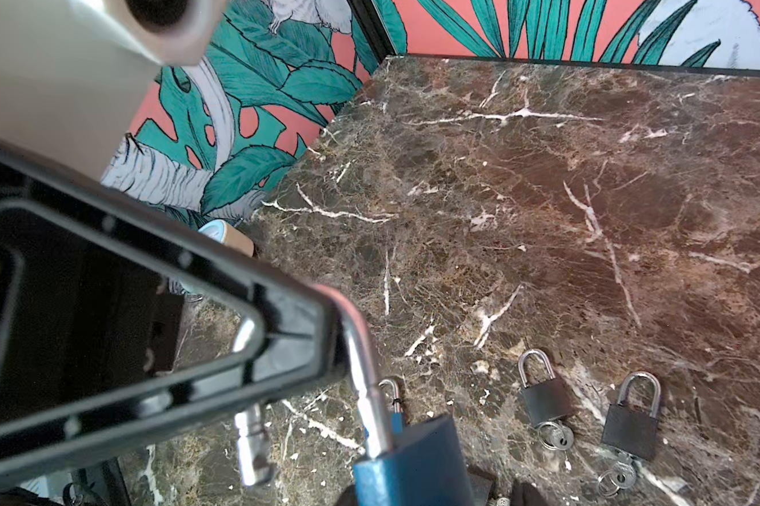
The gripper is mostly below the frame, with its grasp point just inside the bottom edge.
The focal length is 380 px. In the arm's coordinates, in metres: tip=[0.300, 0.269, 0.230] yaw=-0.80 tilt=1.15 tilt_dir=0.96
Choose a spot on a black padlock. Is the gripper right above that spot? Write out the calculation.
Black padlock: pixel (631, 427)
Where the gripper would land: (430, 504)
Offset right in the image ≈ 0.067 m
Offset up in the image ≈ 0.069 m
Image right, in the arm's axes = (cos(yaw), sin(yaw)) = (cos(-0.80), sin(-0.80)) = (0.697, -0.717)
Image up, in the arm's axes = (-sin(yaw), cos(yaw)) = (0.717, 0.697)
Move = offset right × image right + offset up × image up = 0.067 × (0.697, -0.717) + 0.069 × (0.717, 0.697) = (0.096, 0.000) m
New position = tip + move = (0.300, 0.269) + (0.096, 0.000) = (0.396, 0.269) m
Distance to move = √(0.096² + 0.000²) = 0.096 m
Lined up (within 0.02 m)? 0.096 ≥ 0.02, so no
